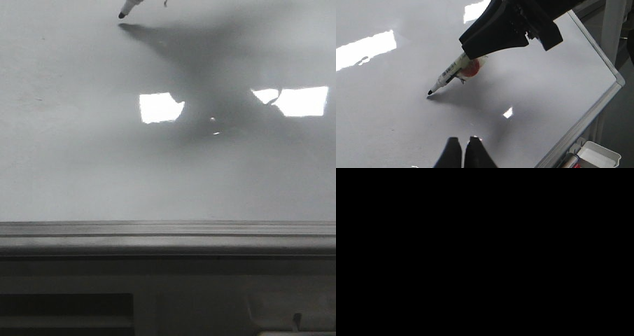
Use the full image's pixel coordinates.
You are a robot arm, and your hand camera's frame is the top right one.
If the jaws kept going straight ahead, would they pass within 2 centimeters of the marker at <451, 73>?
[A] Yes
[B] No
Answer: B
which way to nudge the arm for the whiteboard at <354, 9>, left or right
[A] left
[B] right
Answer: A
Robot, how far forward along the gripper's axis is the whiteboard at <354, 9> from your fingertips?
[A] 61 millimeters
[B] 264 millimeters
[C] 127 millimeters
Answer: B
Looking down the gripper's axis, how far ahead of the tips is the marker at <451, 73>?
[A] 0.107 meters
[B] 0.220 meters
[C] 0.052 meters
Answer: B
